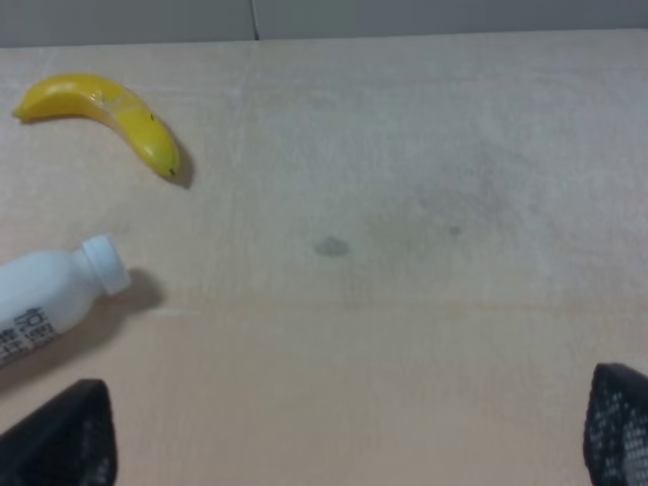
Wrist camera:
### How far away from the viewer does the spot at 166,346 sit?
The depth is 38.0 centimetres.

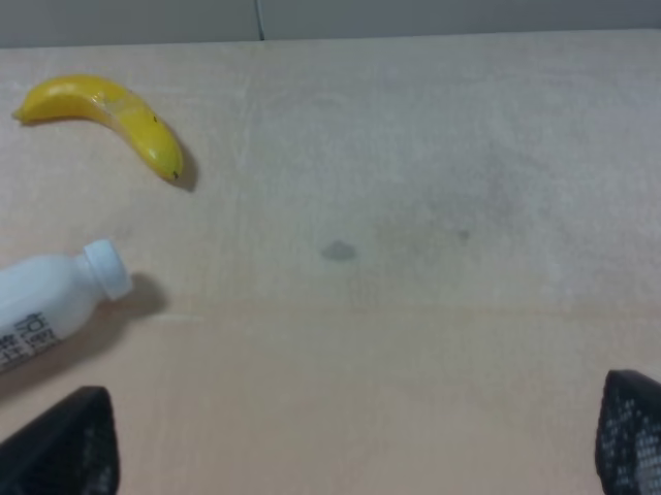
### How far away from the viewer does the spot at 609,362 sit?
The depth is 36.7 centimetres.

